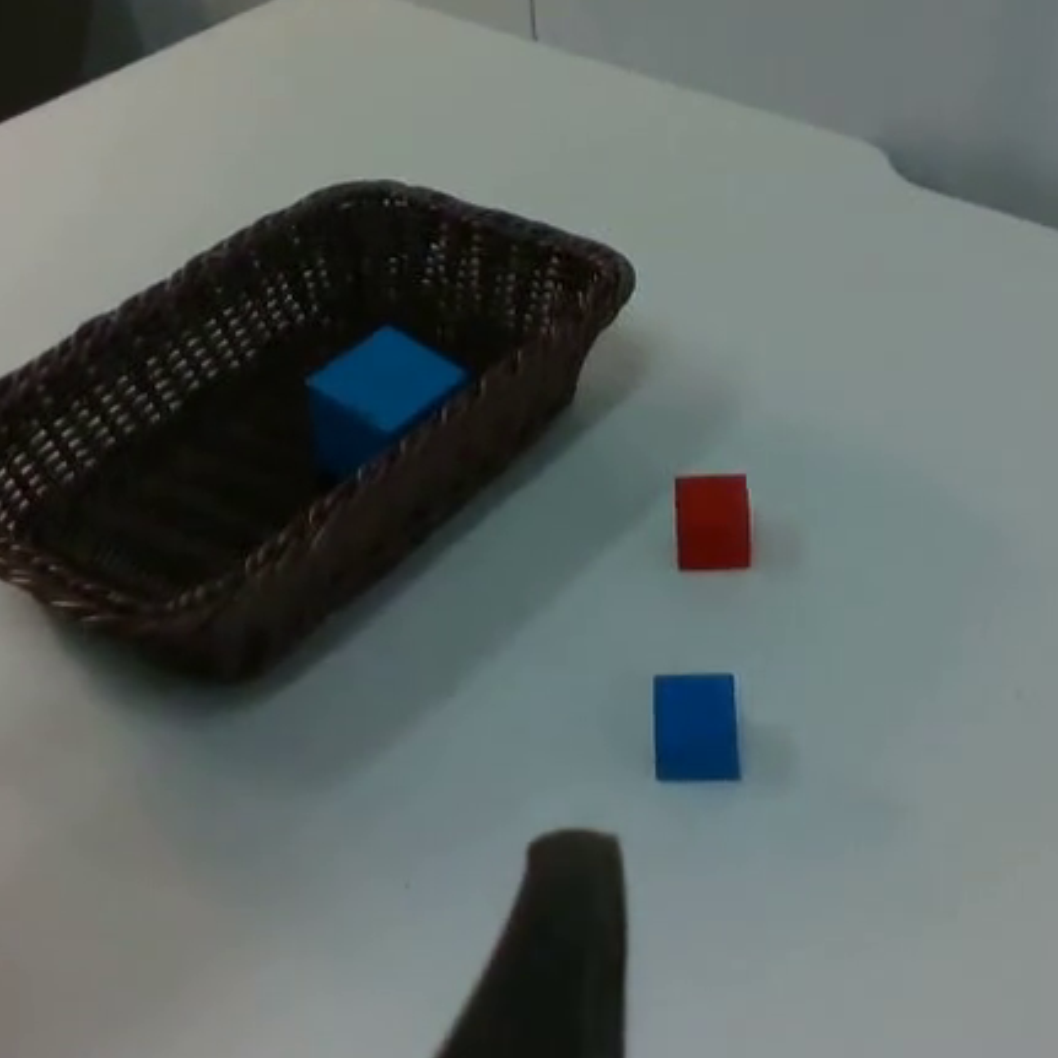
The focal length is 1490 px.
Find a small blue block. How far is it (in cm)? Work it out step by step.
Location: (695, 708)
Edge pixels: (697, 676), (697, 779)
Size in pixels = 779 − 676 = 103 px
Actual size ≈ 3.6 cm
Distance from the camera = focal length × actual size / size in pixels = 1490 × 3.6 / 103 = 52.1 cm
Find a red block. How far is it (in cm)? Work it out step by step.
Location: (713, 501)
Edge pixels: (713, 477), (713, 568)
Size in pixels = 568 − 477 = 91 px
Actual size ≈ 3.7 cm
Distance from the camera = focal length × actual size / size in pixels = 1490 × 3.7 / 91 = 60.6 cm
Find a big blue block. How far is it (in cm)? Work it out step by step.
Location: (386, 384)
Edge pixels: (314, 440), (427, 350)
Size in pixels = √((427 − 314)² + (440 − 350)²) = 144 px
Actual size ≈ 6.2 cm
Distance from the camera = focal length × actual size / size in pixels = 1490 × 6.2 / 144 = 64.2 cm
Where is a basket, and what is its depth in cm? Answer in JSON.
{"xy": [128, 477], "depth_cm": 66.6}
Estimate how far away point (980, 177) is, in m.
0.832
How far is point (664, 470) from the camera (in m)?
0.659
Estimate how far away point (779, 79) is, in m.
0.891
